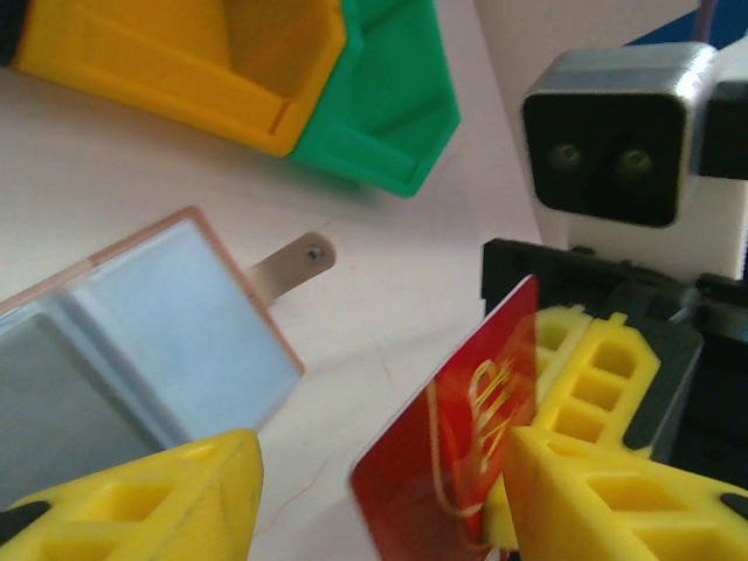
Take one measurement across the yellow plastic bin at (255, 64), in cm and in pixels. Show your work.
True span ≈ 12.1 cm
Edge pixels: (42, 77), (327, 77)
Span in pixels = 327 - 42 = 285 px
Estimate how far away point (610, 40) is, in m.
0.67
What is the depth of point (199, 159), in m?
0.23
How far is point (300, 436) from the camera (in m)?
0.24
